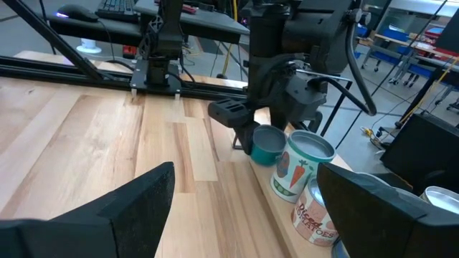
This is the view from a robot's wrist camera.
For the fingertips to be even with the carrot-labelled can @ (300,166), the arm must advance 17 centimetres.
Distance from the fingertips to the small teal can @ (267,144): 28 centimetres.
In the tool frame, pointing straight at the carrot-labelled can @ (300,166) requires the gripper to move down.
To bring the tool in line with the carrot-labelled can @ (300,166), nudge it right.
